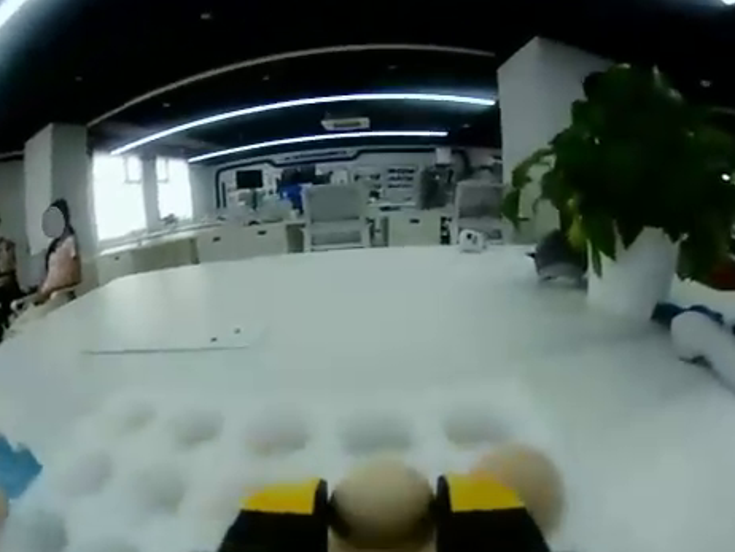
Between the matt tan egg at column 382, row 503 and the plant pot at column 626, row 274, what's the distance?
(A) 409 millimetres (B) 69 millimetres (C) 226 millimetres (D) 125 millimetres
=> (A)
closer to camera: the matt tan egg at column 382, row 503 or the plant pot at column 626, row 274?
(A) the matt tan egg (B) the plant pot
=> (A)
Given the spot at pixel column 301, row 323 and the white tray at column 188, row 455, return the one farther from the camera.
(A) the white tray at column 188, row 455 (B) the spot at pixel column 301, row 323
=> (B)
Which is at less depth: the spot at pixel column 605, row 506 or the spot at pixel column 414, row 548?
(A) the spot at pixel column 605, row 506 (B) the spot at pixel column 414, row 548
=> (B)
